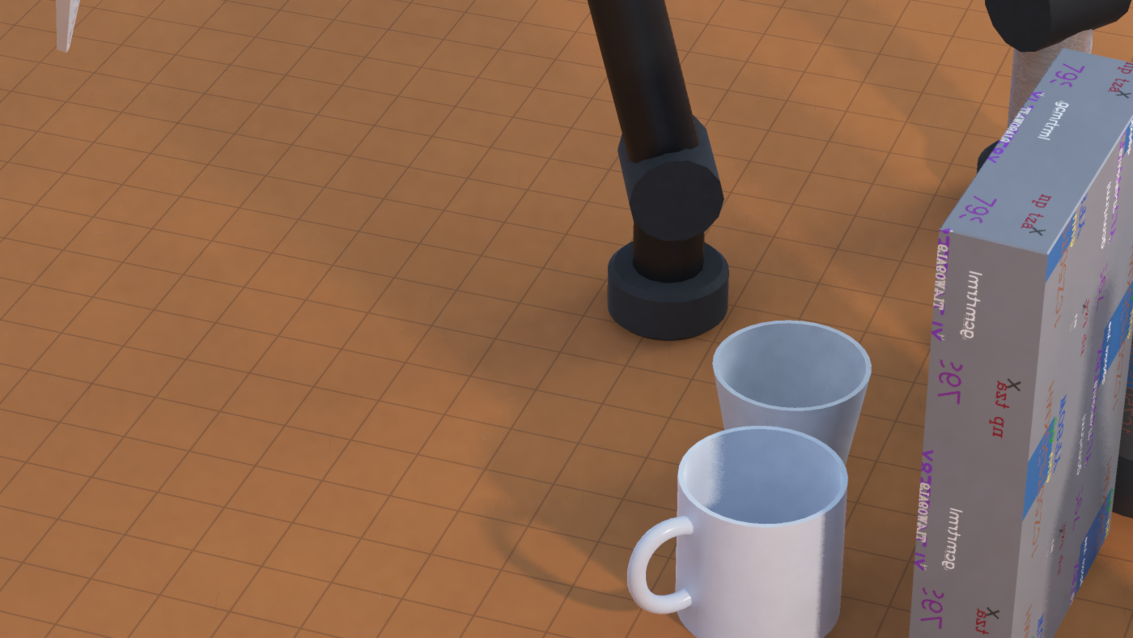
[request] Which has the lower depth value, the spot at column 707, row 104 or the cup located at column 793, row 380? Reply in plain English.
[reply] I'd say the cup located at column 793, row 380.
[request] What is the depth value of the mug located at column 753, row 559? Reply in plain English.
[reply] Roughly 1.74m from the viewpoint.
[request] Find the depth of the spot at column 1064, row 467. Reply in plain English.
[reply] I'd estimate 1.70m.
